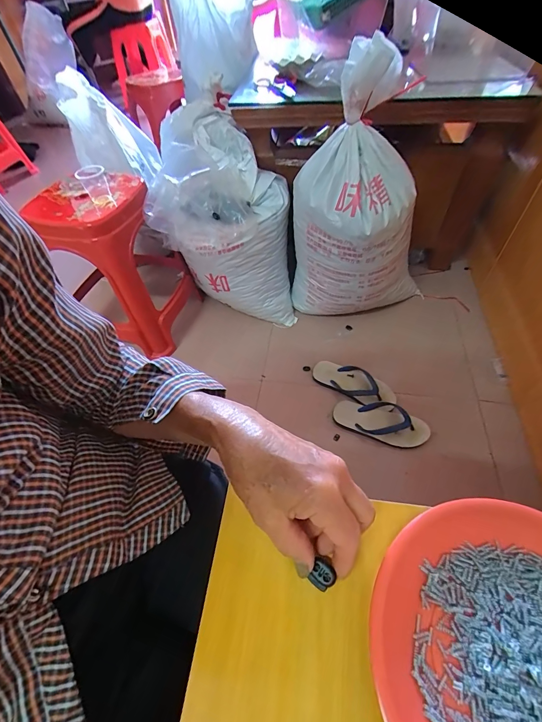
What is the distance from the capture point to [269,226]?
0.904m

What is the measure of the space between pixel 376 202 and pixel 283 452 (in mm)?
704

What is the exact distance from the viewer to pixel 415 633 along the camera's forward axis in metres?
0.232

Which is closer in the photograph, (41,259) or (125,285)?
(41,259)

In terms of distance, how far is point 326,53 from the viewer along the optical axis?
3.188 ft

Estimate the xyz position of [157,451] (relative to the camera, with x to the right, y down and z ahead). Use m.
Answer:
(-0.130, 0.103, 0.376)

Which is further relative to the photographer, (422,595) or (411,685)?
(422,595)

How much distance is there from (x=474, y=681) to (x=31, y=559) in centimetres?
31.0

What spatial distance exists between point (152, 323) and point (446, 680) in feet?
3.001

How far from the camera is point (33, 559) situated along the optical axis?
23.4 centimetres

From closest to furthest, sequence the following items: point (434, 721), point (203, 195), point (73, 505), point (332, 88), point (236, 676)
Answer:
point (434, 721), point (236, 676), point (73, 505), point (332, 88), point (203, 195)

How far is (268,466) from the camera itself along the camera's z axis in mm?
231

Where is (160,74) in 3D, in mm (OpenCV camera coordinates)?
(-715, -1853, 2127)

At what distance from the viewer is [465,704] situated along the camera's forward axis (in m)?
0.210

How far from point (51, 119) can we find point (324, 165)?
228.5 cm

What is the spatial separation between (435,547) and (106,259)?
0.848m

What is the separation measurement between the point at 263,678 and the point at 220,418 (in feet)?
0.602

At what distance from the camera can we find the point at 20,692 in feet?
0.804

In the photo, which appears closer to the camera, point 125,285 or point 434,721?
point 434,721

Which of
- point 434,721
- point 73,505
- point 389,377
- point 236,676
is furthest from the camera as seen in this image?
point 389,377

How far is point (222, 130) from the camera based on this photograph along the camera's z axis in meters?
0.893

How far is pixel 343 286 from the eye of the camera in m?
0.934

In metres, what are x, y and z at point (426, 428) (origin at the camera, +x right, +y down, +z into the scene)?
(0.387, 0.169, 0.821)
